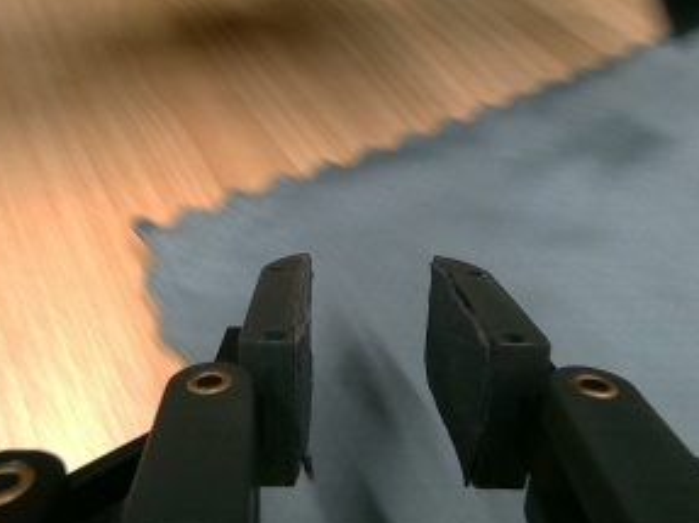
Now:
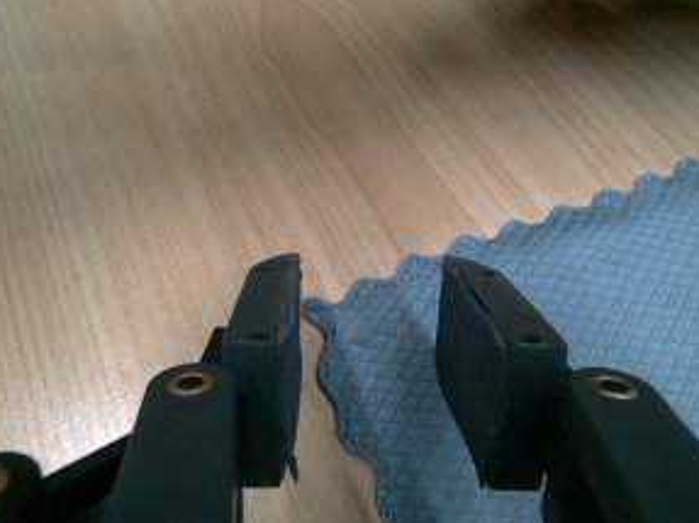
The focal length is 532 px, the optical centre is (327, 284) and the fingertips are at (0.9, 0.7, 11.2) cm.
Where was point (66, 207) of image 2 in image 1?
out of view
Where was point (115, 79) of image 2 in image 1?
out of view
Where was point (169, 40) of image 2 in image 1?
[35, 34]
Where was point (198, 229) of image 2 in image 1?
[51, 186]
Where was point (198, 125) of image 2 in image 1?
[57, 102]
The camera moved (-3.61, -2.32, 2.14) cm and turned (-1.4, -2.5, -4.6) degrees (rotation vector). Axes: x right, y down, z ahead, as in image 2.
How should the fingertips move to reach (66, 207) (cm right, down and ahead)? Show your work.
Match in image 1: out of view, so can't triangulate
Depth by eye ≈ 12.7 cm
Right of the camera = (x - centre x) · depth / focal length = (66 - 327) · 12.7 / 532 = -6.2 cm
Down from the camera = (y - centre y) · depth / focal length = (207 - 284) · 12.7 / 532 = -1.8 cm
Offset = (right, down, depth) - fingertips = (-6.2, -1.8, 12.7) - (0.9, 0.7, 11.2) = (-7.1, -2.5, 1.5) cm
Between the fingers? no
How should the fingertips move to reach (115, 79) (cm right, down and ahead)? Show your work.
Match in image 1: out of view, so can't triangulate
Depth by eye ≈ 14.8 cm
Right of the camera = (x - centre x) · depth / focal length = (115 - 327) · 14.8 / 532 = -5.9 cm
Down from the camera = (y - centre y) · depth / focal length = (79 - 284) · 14.8 / 532 = -5.7 cm
Offset = (right, down, depth) - fingertips = (-5.9, -5.7, 14.8) - (0.9, 0.7, 11.2) = (-6.8, -6.4, 3.6) cm
Between the fingers? no
